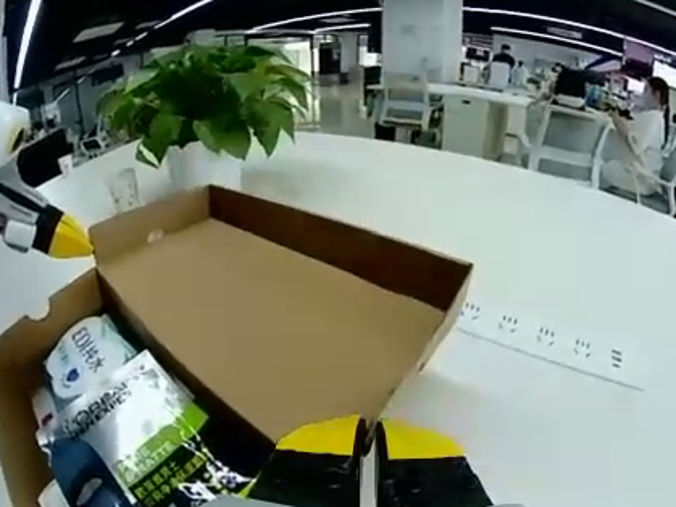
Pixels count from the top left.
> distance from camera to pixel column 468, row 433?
Maybe 21.5 cm.
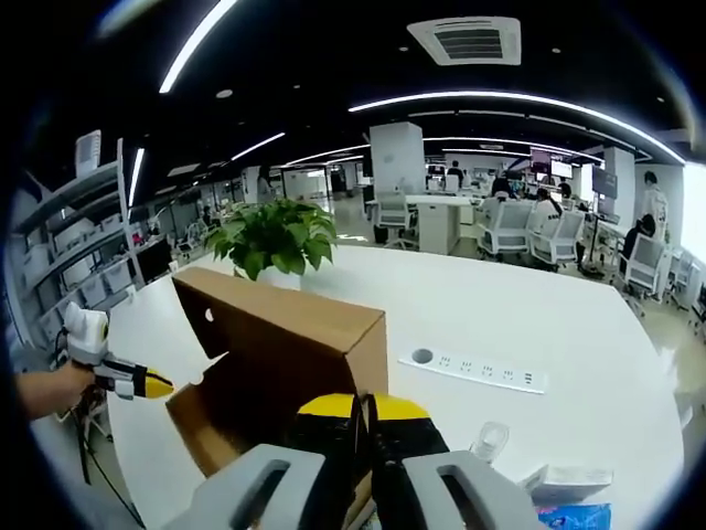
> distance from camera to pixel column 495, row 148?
Maybe 466.4 cm.
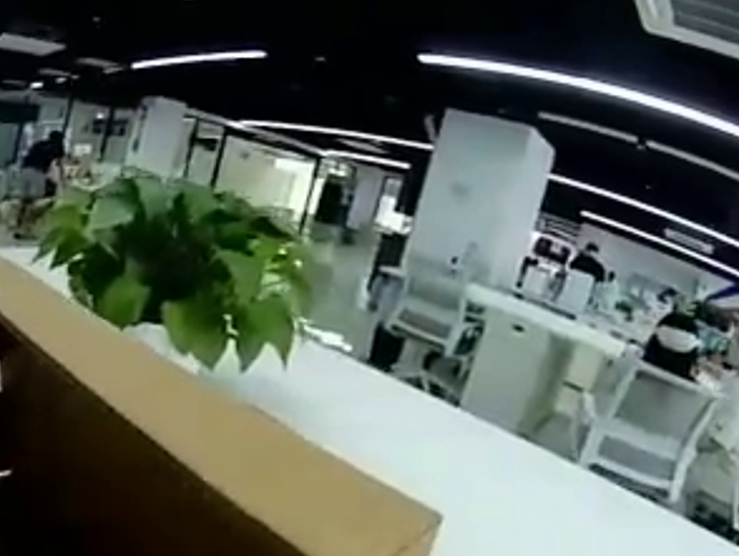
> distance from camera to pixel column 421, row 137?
Maybe 574.9 cm.
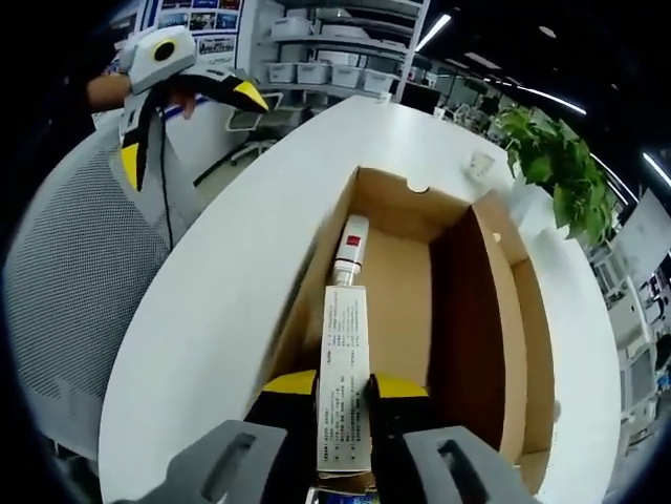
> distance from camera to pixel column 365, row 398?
Maybe 9.9 cm.
